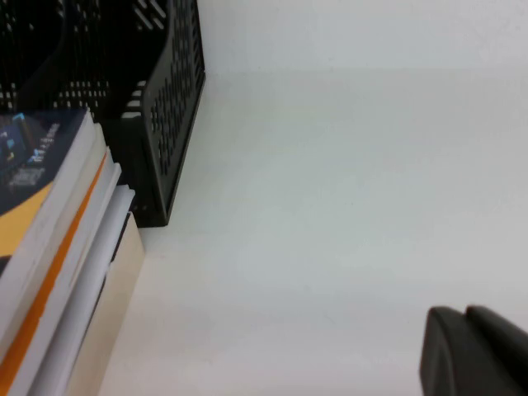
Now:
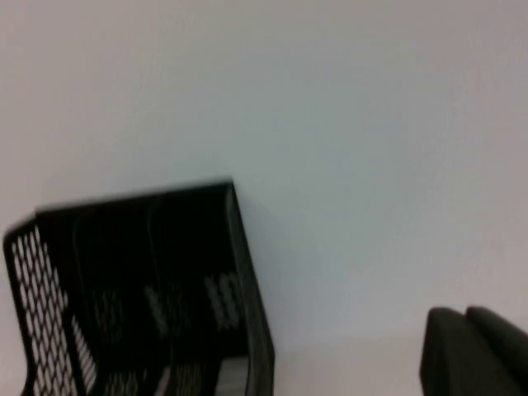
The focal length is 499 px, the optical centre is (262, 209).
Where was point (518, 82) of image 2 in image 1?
out of view
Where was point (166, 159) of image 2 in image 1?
out of view
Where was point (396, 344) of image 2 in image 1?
[346, 59]
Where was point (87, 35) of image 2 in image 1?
out of view
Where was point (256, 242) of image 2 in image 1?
out of view
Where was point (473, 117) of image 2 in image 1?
out of view
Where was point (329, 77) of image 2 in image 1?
out of view
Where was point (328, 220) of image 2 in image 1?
out of view
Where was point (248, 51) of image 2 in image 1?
out of view
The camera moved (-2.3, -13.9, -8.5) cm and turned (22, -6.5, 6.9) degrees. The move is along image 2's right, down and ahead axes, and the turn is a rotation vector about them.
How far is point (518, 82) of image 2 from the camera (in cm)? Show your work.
In image 1: out of view, so can't triangulate
Depth by eye ~ 55.6 cm
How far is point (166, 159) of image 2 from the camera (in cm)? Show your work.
In image 1: out of view, so can't triangulate
Depth by eye ~ 61.6 cm
